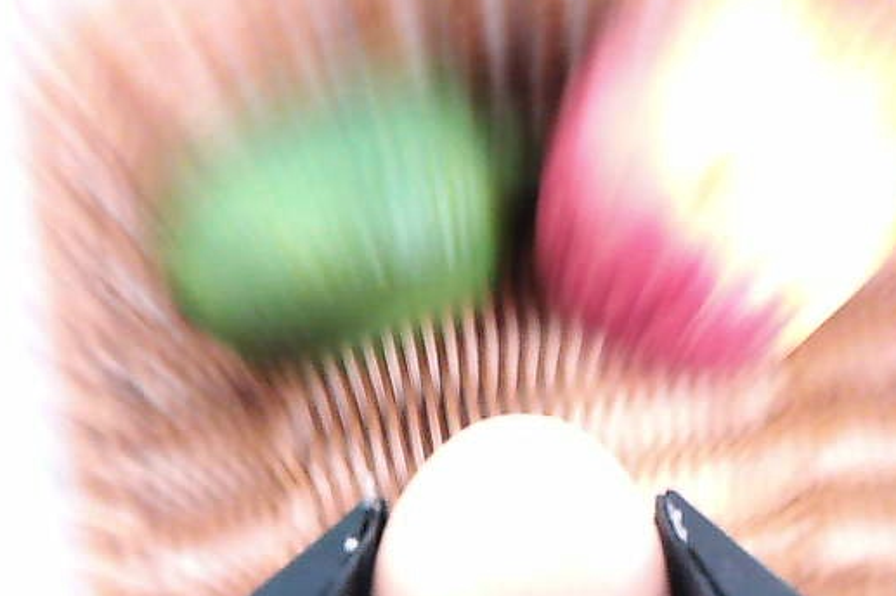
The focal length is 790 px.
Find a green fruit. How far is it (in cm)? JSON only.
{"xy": [340, 224], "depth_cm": 16.9}
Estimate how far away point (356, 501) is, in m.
0.219
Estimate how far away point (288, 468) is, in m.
0.213
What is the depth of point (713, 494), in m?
0.220
